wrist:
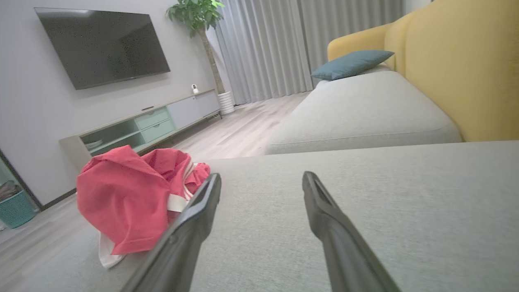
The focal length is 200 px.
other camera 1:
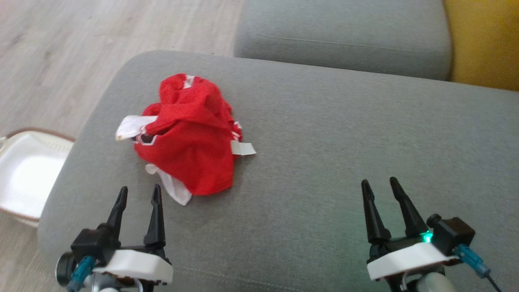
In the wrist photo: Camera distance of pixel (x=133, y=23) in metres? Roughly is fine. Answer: Roughly 2.50 m.
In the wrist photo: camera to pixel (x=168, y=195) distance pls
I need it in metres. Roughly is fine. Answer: Roughly 0.31 m.
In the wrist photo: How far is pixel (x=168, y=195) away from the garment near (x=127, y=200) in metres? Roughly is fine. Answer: Roughly 0.06 m.
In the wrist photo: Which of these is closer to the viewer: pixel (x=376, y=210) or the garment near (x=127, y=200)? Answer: Pixel (x=376, y=210).
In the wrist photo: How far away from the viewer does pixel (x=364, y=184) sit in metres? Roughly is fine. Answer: Roughly 0.29 m.
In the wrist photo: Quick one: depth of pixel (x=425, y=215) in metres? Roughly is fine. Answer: Roughly 0.21 m.
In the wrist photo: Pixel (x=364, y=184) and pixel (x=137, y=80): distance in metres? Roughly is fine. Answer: Roughly 2.95 m.
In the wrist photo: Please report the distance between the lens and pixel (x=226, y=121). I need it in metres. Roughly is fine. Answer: Roughly 3.11 m.
